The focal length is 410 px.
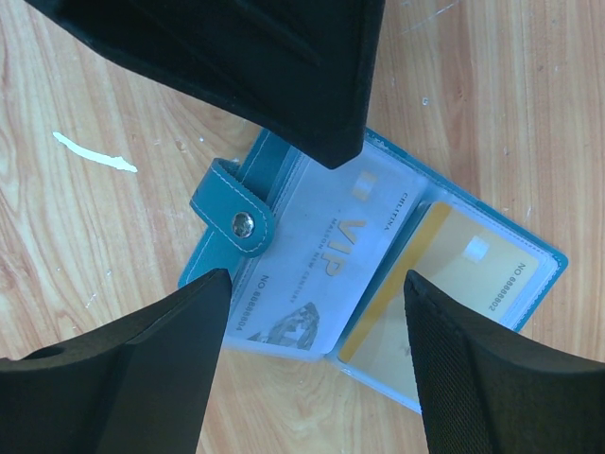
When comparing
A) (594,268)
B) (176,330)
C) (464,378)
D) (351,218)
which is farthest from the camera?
(594,268)

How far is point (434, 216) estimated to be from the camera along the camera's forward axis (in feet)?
0.56

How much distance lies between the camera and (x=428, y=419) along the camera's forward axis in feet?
0.35

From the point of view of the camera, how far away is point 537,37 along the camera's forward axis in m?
0.17

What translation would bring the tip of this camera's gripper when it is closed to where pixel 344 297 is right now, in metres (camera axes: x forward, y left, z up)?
(0.027, -0.014, -0.012)

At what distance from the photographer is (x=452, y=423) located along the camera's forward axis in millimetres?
85

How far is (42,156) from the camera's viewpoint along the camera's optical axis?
171 mm

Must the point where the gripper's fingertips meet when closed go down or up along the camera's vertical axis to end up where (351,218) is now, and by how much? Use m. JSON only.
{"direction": "up", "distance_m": 0.022}

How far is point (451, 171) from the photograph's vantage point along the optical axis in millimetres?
181

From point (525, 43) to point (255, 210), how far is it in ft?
0.45

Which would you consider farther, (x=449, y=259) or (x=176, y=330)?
(x=449, y=259)

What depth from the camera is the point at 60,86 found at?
165 mm

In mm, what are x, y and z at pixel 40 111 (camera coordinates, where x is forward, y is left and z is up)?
(167, 104, 46)

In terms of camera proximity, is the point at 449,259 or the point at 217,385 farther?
the point at 217,385

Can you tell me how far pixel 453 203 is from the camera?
0.558 feet

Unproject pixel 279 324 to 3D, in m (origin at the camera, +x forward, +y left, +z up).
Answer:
(0.172, 0.009, -0.041)

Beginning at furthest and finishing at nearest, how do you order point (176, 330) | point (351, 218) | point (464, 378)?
1. point (351, 218)
2. point (176, 330)
3. point (464, 378)

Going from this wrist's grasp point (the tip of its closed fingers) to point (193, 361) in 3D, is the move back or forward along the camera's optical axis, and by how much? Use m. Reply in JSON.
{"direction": "back", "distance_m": 0.036}

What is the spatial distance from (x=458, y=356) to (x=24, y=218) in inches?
7.09

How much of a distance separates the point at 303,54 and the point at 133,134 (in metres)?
0.11

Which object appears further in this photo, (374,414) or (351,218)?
(374,414)

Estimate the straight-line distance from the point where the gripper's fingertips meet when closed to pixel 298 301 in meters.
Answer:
0.03

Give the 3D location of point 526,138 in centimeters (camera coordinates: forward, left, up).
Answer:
(17.9, -10.3, 4.1)

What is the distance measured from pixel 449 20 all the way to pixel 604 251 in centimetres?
13.9

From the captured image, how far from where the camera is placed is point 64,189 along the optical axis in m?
0.17

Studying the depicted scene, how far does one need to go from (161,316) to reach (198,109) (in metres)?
0.10
